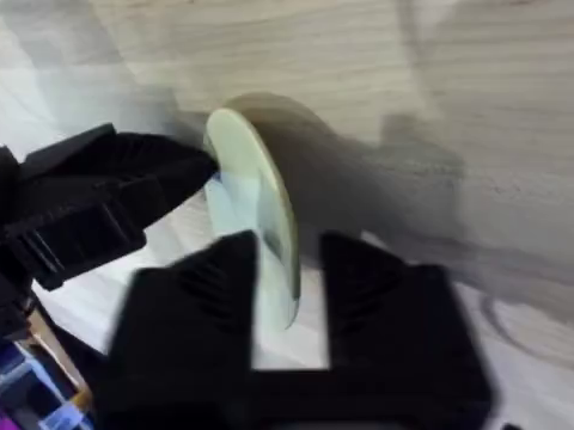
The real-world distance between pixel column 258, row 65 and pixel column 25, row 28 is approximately 20.7 centimeters.
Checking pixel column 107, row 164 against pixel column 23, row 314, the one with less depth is pixel column 23, row 314.
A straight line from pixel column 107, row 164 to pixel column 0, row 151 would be 5.5 centimeters long.
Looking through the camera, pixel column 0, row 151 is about 23.2 centimeters away.
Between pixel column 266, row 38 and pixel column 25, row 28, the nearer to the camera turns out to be pixel column 266, row 38.
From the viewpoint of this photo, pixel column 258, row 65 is 19.9 centimeters away.
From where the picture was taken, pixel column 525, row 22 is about 13.1 centimeters away.
